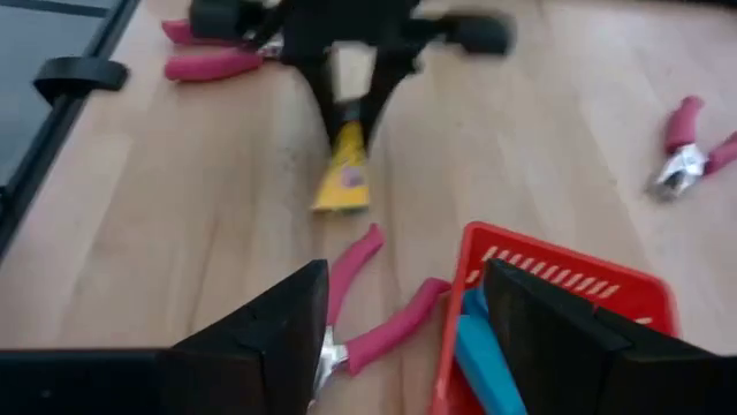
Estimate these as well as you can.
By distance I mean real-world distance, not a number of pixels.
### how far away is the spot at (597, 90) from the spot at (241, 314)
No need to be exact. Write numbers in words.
Forty-one centimetres.

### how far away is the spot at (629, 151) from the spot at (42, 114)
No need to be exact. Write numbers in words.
Forty-seven centimetres.

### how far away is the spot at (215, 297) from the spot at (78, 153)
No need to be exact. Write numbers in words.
Fifteen centimetres.

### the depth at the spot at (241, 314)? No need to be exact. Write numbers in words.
Seven centimetres.

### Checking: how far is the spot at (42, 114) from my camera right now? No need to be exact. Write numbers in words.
Twenty-seven centimetres.

